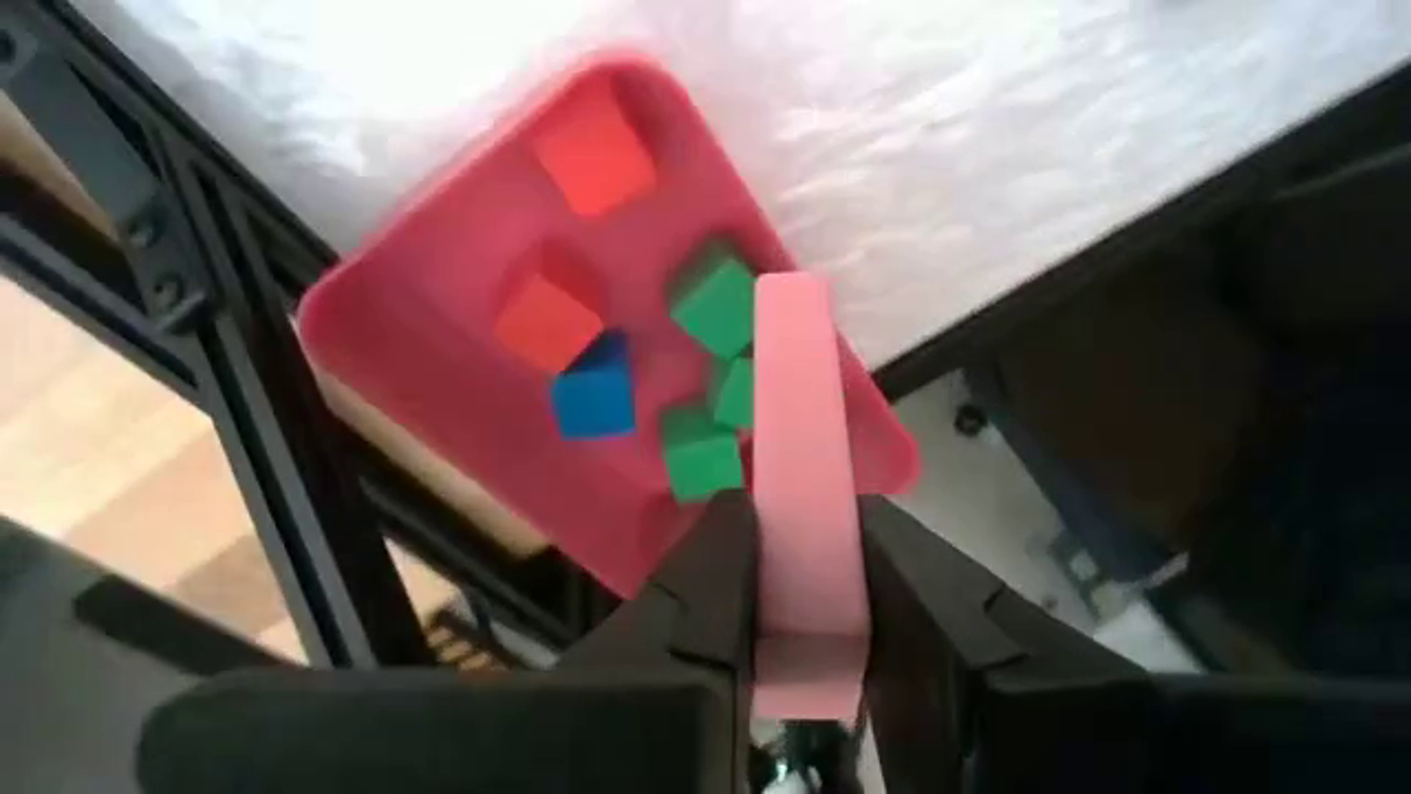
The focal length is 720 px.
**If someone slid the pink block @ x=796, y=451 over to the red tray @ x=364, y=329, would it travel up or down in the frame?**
up

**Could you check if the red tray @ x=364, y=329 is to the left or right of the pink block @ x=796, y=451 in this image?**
left

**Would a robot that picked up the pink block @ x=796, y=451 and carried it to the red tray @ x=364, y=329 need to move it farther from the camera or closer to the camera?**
farther

